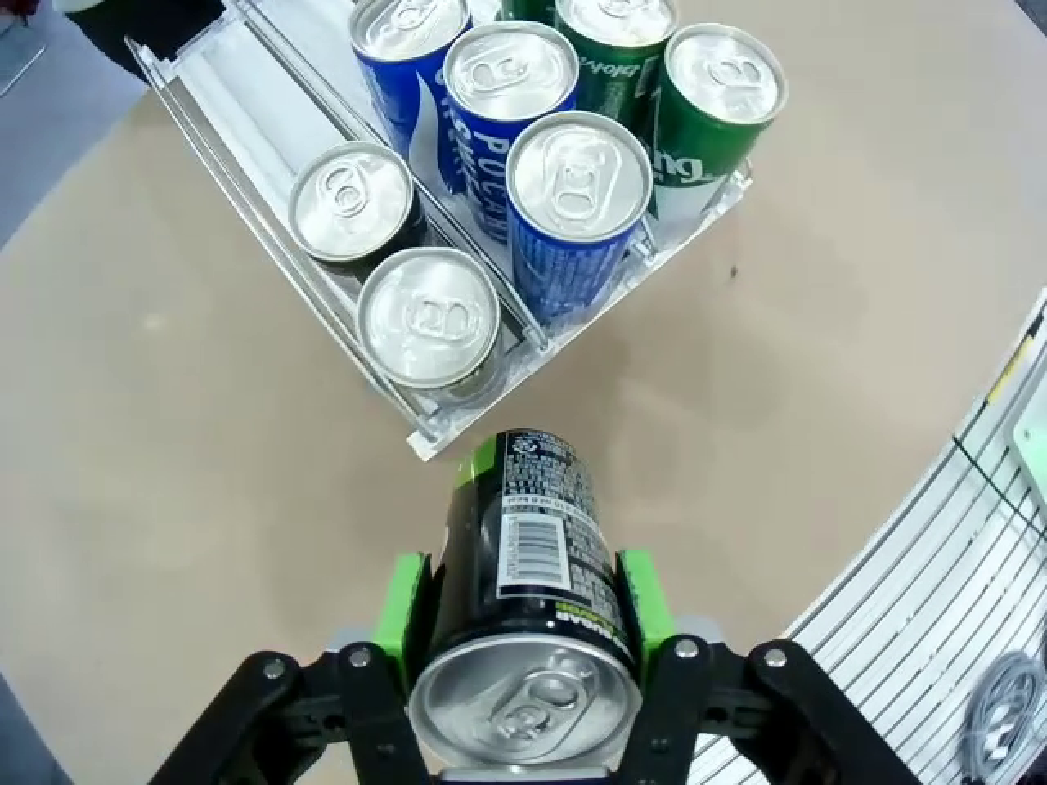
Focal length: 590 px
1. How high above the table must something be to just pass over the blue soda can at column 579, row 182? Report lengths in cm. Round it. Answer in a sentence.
It reaches 14 cm.
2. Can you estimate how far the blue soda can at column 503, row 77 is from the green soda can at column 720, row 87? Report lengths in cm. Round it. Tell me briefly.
Roughly 9 cm.
